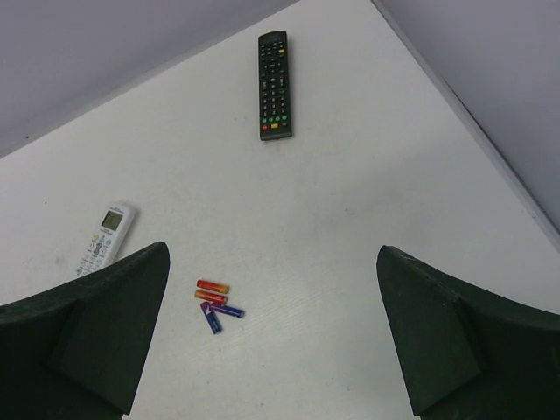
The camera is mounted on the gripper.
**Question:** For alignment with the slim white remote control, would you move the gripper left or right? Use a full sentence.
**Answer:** For alignment with the slim white remote control, the direction of travel is left.

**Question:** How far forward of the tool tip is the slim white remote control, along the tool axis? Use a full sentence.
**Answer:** Along the tool axis, the slim white remote control sits beyond the tool tip by 0.211 metres.

